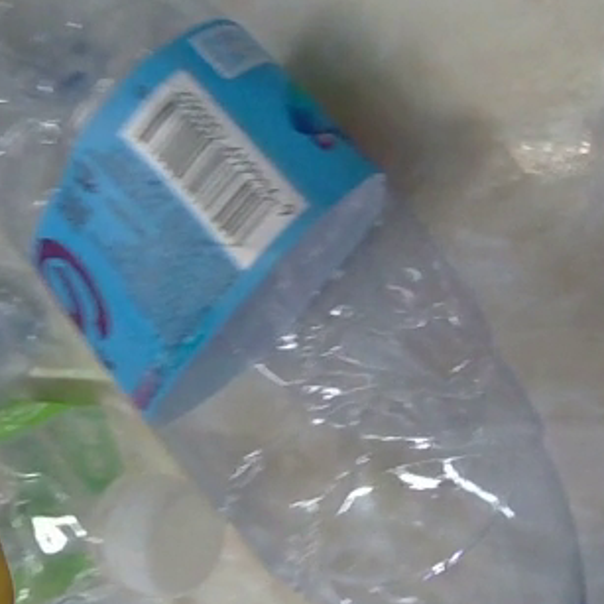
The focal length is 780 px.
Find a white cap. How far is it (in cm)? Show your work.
Position in the image: (162, 534)
Edges: (110, 489), (201, 581)
Apparent size = √((201 - 110)² + (581 - 489)²) = 129 px
Actual size ≈ 3.7 cm
Distance from the camera = focal length · actual size / apparent size = 780 · 3.7 / 129 = 22.4 cm
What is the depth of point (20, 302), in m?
0.26
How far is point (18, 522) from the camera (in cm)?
22.7
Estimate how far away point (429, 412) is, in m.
0.15
